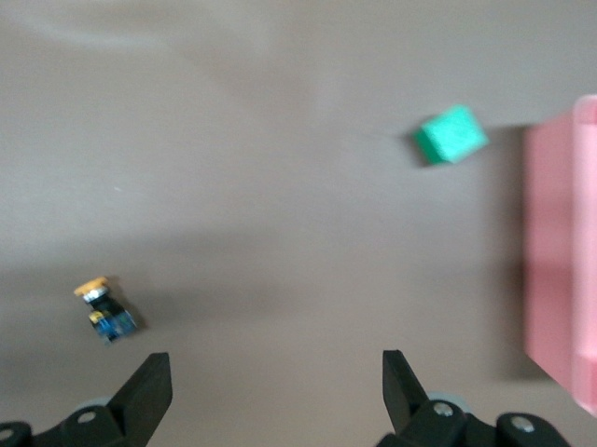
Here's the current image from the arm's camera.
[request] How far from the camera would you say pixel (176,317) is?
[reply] Pixel (176,317) sits about 46.1 cm away.
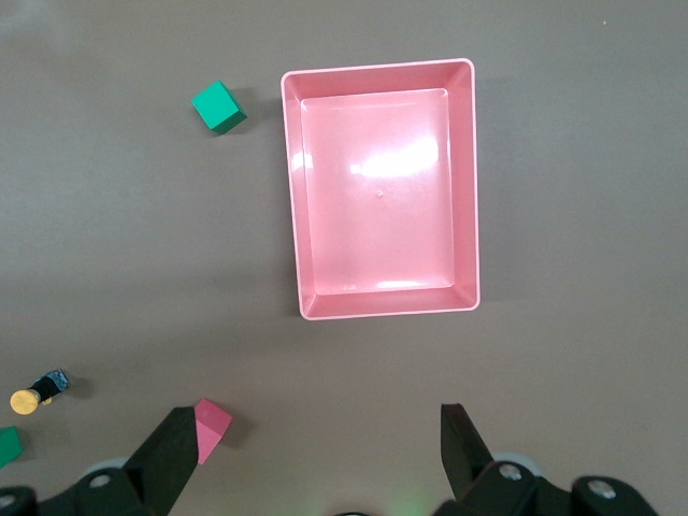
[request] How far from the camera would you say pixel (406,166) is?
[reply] Pixel (406,166) sits about 61.9 cm away.
